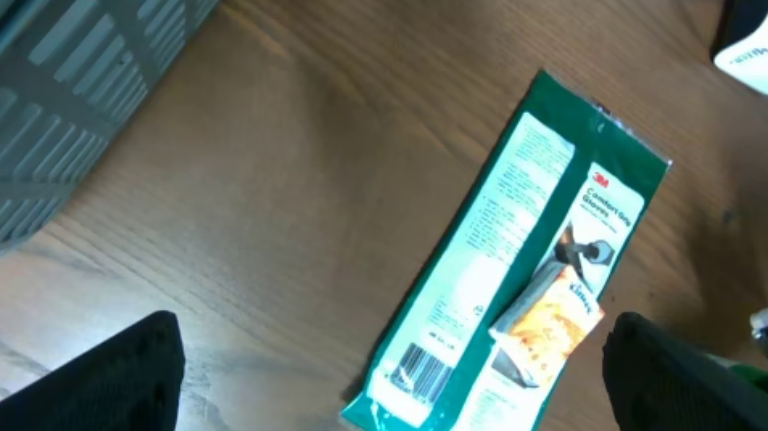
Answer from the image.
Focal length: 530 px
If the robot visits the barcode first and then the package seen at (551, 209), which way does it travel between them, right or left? Right
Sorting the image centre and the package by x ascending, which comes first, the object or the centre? The centre
